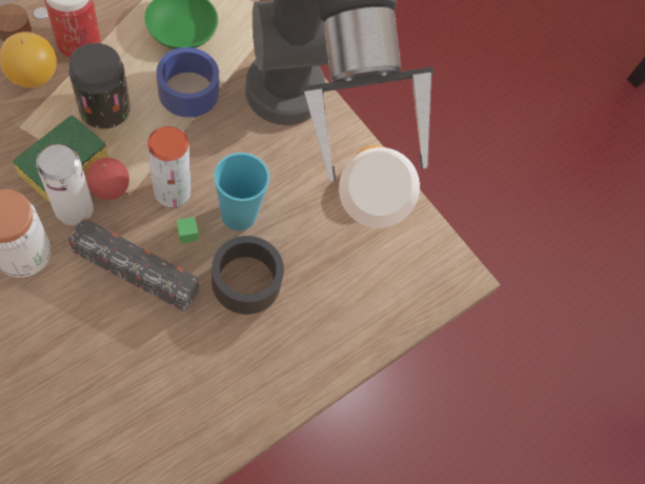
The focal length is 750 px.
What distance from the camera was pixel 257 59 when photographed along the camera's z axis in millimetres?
1076

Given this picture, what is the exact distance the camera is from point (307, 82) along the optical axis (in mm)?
1129

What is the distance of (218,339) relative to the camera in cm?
99.3

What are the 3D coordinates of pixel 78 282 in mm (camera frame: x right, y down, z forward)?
(-332, 55, 1000)

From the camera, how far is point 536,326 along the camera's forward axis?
6.698 feet

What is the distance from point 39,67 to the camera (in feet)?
3.530

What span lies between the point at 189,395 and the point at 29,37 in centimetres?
57.0

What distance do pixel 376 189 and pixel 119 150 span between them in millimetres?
537

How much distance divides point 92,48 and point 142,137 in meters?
0.145

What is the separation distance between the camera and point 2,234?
0.889 meters

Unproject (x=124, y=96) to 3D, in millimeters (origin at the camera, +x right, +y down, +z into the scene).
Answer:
(-285, -210, 1072)

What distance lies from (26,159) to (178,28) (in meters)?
0.338

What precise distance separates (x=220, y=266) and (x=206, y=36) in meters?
0.408

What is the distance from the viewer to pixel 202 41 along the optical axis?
1.164 metres

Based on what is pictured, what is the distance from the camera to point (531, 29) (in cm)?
250.7

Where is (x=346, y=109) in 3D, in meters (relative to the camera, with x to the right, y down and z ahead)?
(0.038, -0.207, 1.185)

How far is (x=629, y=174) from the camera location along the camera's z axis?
2.306m

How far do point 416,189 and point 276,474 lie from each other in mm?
1217
